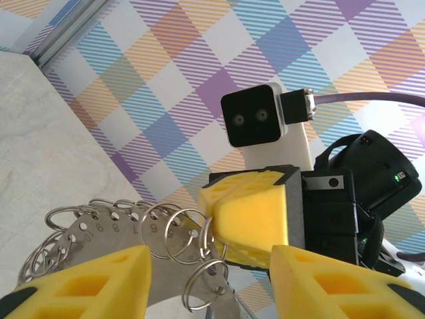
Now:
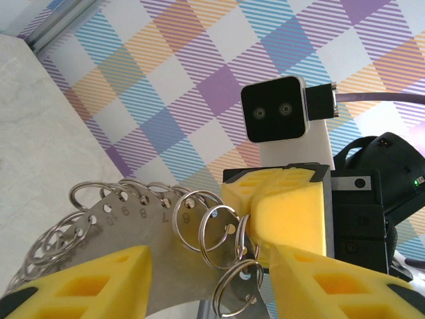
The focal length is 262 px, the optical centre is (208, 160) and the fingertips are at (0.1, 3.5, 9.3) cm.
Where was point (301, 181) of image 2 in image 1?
[266, 184]
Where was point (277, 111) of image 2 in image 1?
[254, 118]
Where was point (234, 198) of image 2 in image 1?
[203, 203]
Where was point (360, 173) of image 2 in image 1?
[334, 173]
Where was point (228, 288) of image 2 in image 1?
[198, 282]
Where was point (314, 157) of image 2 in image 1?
[293, 158]
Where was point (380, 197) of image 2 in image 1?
[353, 195]
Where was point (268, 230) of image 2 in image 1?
[230, 230]
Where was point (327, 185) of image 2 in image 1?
[294, 187]
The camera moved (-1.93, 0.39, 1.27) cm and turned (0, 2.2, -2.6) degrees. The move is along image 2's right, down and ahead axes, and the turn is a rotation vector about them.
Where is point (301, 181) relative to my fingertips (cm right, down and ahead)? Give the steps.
In image 1: (266, 184)
Lens distortion: small
Corrected for the turn = (266, 184) rotated by (0, -2.2, 2.6) degrees = (254, 186)
Disparity in x = 254 − 301 = -47 px
Pixels from centre = 254 − 208 = 46 px
Depth = (focal length × move right − pixels from centre × move ahead) / disparity = (262 × (-1.93) − 46 × 1.27) / (-47) = (-505.66 − 58.42) / (-47) = -564.08 / (-47) = 12.0 cm
Right of the camera = (x − centre x) × depth / focal length = (301 − 208) × 12.0 / 262 = 4.3 cm
Down from the camera = (y − centre y) × depth / focal length = (181 − 160) × 12.0 / 262 = 1.0 cm
Offset = (right, down, depth) − fingertips = (4.3, 1.0, 12.0) − (0.1, 3.5, 9.3) = (4.2, -2.5, 2.7) cm
Would closing now pinch that exact spot? no
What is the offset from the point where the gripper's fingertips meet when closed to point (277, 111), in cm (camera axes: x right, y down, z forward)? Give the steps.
In image 1: (254, 118)
Lens distortion: small
Corrected for the turn = (254, 118) rotated by (0, -2.2, 2.6) degrees = (246, 120)
Disparity in x = 246 − 277 = -31 px
Pixels from centre = 246 − 208 = 38 px
Depth = (focal length × move right − pixels from centre × move ahead) / disparity = (262 × (-1.93) − 38 × 1.27) / (-31) = (-505.66 − 48.26) / (-31) = -553.92 / (-31) = 17.9 cm
Right of the camera = (x − centre x) × depth / focal length = (277 − 208) × 17.9 / 262 = 4.7 cm
Down from the camera = (y − centre y) × depth / focal length = (111 − 160) × 17.9 / 262 = -3.3 cm
Offset = (right, down, depth) − fingertips = (4.7, -3.3, 17.9) − (0.1, 3.5, 9.3) = (4.6, -6.8, 8.6) cm
Would closing now pinch that exact spot? no
